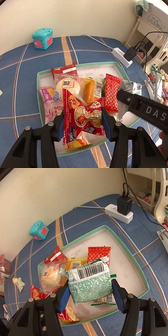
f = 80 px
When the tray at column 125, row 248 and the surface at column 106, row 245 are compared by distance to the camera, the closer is the tray at column 125, row 248.
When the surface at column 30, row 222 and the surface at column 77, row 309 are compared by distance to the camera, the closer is the surface at column 77, row 309.
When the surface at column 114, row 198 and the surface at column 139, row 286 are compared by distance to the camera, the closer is the surface at column 139, row 286.
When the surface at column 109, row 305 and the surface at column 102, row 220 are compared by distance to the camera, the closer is the surface at column 109, row 305.
